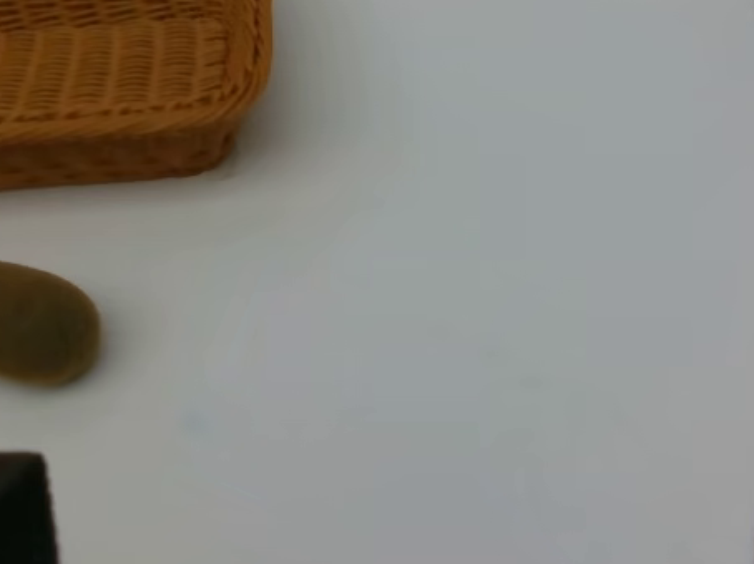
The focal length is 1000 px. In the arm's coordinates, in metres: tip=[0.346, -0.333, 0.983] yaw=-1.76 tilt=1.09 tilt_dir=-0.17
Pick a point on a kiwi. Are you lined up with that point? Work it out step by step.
Kiwi: at (10, 320)
Going straight down, the gripper lands: below the picture
Error right in the picture ≈ -0.169 m
Error up in the picture ≈ 0.199 m
Picture right, in the arm's axes = (cos(yaw), sin(yaw)) = (cos(-1.76), sin(-1.76)) = (-0.188, -0.982)
Picture up, in the arm's axes = (-sin(yaw), cos(yaw)) = (0.982, -0.188)
Move = error right × picture right + error up × picture up = -0.169 × (-0.188, -0.982) + 0.199 × (0.982, -0.188) = (0.227, 0.129) m
Goal = tip + move = (0.346, -0.333) + (0.227, 0.129) = (0.573, -0.204) m
Distance to move = √(0.227² + 0.129²) = 0.261 m
Lined up (within 0.02 m)? 0.261 ≥ 0.02, so no
